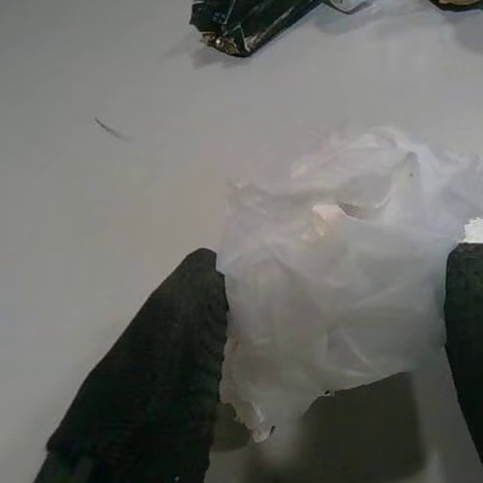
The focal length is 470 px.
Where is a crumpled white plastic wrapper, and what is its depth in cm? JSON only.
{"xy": [354, 258], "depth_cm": 8.4}
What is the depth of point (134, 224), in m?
0.176
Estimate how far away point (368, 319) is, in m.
0.085
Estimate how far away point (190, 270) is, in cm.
8.8
